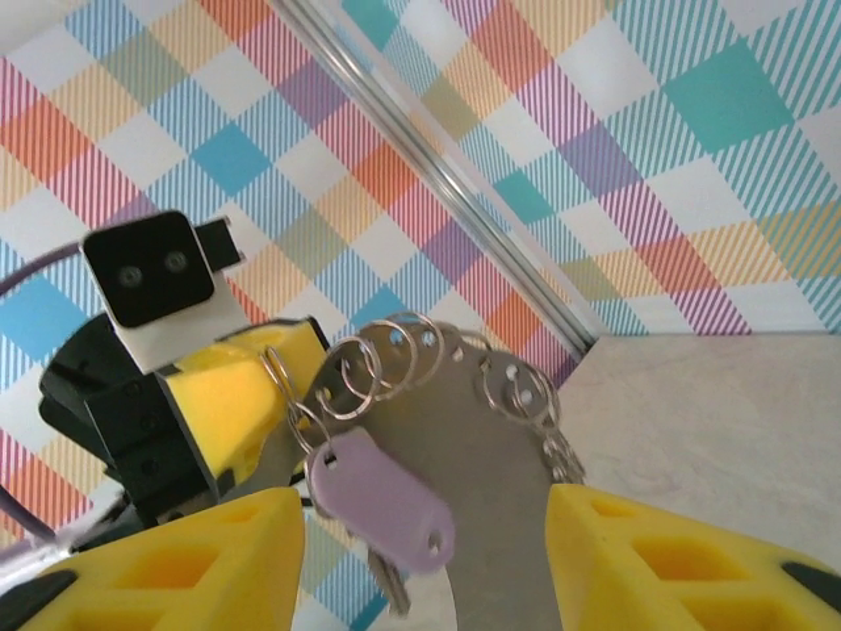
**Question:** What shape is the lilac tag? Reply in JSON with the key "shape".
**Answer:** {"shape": "elongated with rounded ends"}

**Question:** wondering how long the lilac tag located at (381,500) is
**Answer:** 4.6 centimetres

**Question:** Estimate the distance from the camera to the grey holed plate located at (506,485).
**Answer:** 14.8 centimetres

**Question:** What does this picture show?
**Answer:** A yellow and black robotic gripper holds a grey plate with metal rings and a lilac tag hanging from it, in front of colourful checked panels.

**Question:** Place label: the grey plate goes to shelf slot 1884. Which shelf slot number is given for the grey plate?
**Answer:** Slot 1884

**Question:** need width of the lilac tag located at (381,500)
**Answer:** 2.2 centimetres

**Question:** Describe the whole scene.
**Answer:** In the middle is a flat grey piece with holes along its curved edge, with metal rings threaded through them and a lilac tag hanging on one side. A yellow and black gripper is at the left, and two yellow fingers reach in from the bottom of the view. Behind them are panels with a multicoloured checked pattern and a pale, plain surface on the right.

